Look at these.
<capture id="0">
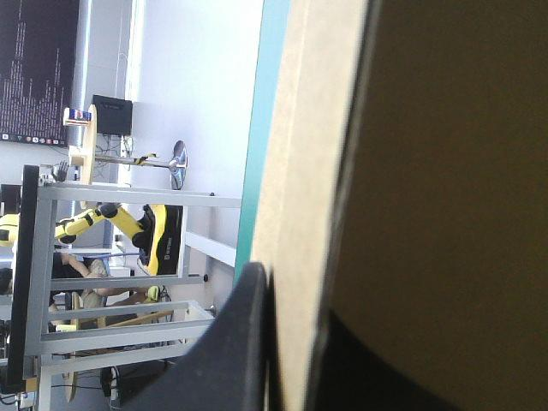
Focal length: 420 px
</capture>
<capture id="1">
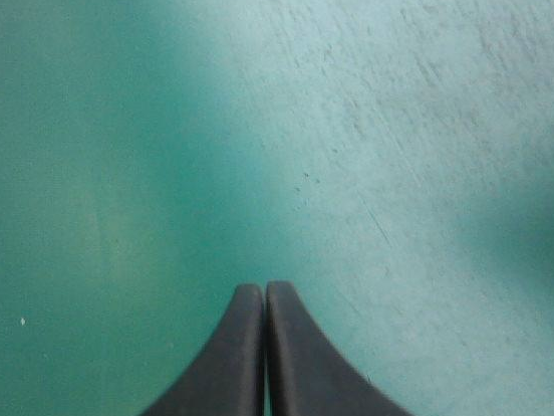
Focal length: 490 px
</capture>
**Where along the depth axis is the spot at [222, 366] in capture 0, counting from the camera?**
0.2 ft

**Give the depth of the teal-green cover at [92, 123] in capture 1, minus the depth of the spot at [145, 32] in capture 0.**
-10.8 ft

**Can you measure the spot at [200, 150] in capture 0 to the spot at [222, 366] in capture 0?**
8.6 ft

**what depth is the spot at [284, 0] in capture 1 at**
1.5 ft

